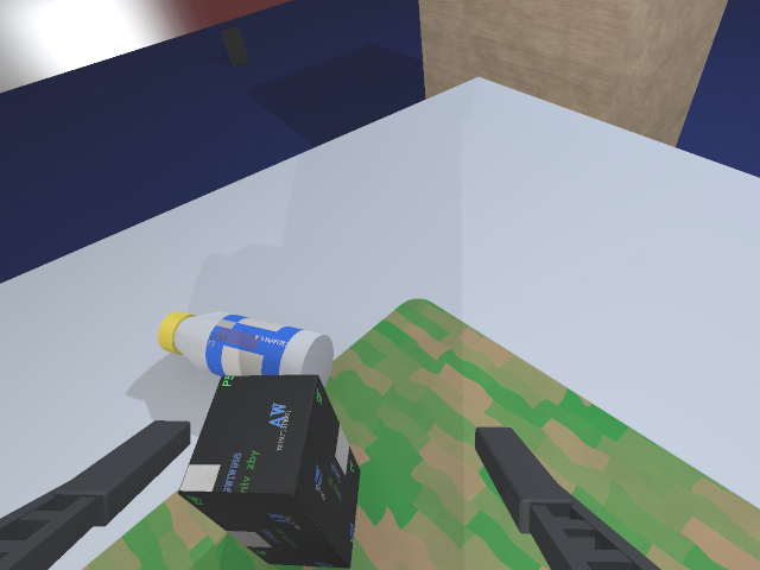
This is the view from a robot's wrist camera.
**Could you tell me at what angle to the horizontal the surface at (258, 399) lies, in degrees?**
0°.

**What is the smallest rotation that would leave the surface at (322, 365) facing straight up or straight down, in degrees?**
90°.

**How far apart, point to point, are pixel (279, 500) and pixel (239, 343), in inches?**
5.7 inches.

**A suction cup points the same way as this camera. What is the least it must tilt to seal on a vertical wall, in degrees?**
45°.

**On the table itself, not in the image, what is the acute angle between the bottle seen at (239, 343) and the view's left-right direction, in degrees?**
21°.

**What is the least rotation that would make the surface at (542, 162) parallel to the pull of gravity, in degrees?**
90°.

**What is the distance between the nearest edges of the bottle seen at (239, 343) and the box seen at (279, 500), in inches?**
1.4 inches.

